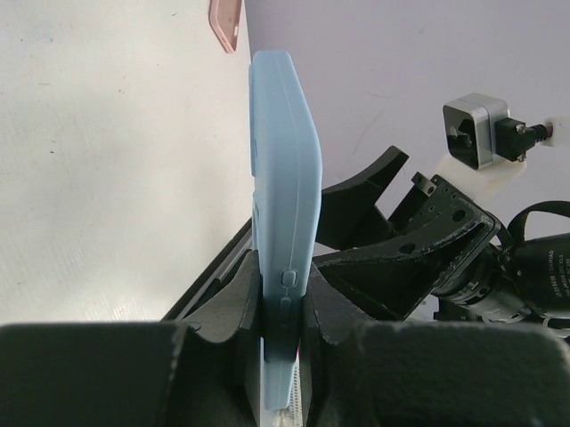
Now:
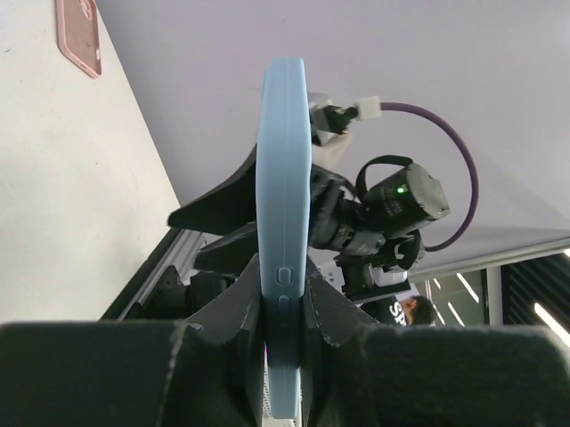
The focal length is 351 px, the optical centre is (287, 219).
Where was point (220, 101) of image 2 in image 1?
[332, 99]
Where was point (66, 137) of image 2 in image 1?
[198, 106]
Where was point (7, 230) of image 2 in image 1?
[142, 186]
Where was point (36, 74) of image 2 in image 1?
[189, 40]
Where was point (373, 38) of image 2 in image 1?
[514, 67]
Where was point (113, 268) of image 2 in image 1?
[207, 241]
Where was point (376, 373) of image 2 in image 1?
on the gripper
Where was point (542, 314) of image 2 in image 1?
out of view
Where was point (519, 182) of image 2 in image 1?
out of view
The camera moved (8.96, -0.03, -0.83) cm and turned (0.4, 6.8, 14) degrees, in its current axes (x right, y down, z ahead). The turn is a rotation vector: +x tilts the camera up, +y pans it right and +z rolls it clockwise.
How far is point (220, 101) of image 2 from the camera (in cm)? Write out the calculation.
In image 1: (332, 99)
Lens distortion: small
With the camera's turn undone = (332, 99) rotated by (-0.4, -6.8, -14) degrees = (261, 100)
Parallax in x = 261 - 220 = 41 px
Pixels from centre = 261 - 287 = -26 px
Depth = (focal length * move right - pixels from centre * move ahead) / parallax = (351 * 8.96 - (-26) * (-0.83)) / 41 = (3144.96 - 21.58) / 41 = 3123.38 / 41 = 76.2 cm
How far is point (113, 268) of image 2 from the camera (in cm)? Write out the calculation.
In image 1: (207, 241)
Lens distortion: small
With the camera's turn undone = (207, 241) rotated by (-0.4, -6.8, -14) degrees = (171, 269)
Parallax in x = 171 - 113 = 58 px
Pixels from centre = 171 - 287 = -116 px
Depth = (focal length * move right - pixels from centre * move ahead) / parallax = (351 * 8.96 - (-116) * (-0.83)) / 58 = (3144.96 - 96.28) / 58 = 3048.68 / 58 = 52.6 cm
